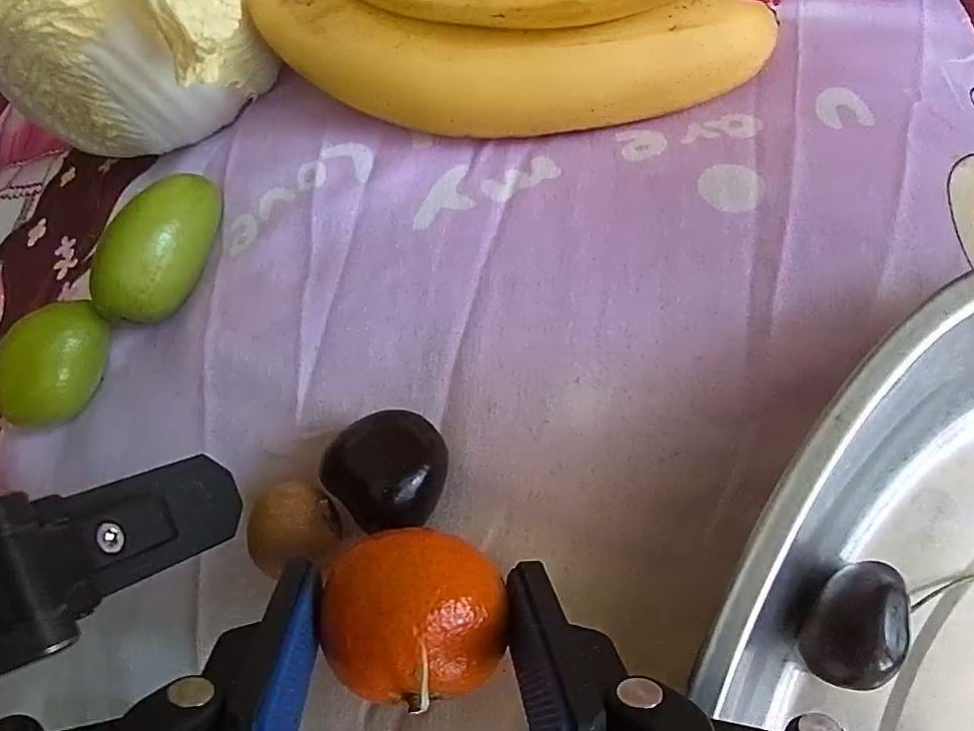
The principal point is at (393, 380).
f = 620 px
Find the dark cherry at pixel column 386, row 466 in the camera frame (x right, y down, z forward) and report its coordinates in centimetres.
[-0.4, 1.2, 14.0]
